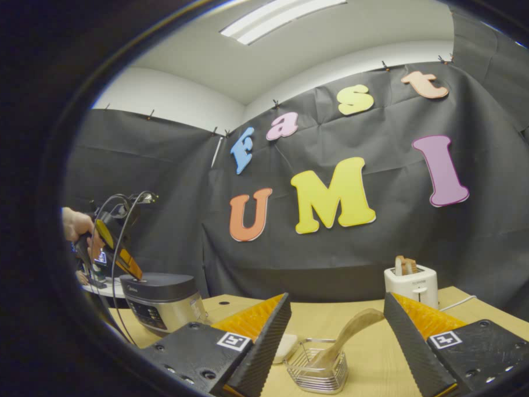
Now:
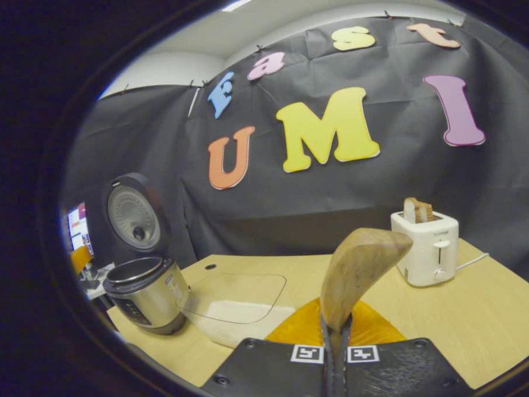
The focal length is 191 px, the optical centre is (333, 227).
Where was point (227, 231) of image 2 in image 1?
[242, 277]
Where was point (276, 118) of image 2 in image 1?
[291, 184]
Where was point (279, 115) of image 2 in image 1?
[293, 181]
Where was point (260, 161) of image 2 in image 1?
[276, 221]
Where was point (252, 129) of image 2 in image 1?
[270, 191]
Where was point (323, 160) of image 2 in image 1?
[329, 225]
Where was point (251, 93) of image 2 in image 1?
[269, 154]
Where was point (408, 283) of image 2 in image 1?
hidden
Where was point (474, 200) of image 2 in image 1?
[462, 250]
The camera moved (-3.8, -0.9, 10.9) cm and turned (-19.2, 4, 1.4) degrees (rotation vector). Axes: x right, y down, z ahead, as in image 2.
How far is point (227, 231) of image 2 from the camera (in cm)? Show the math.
Match in image 1: (242, 277)
Lens distortion: too large to triangulate
Depth by eye ≈ 82.0 cm
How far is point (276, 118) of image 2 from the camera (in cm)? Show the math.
Match in image 1: (291, 184)
Lens distortion: too large to triangulate
Depth by eye ≈ 63.5 cm
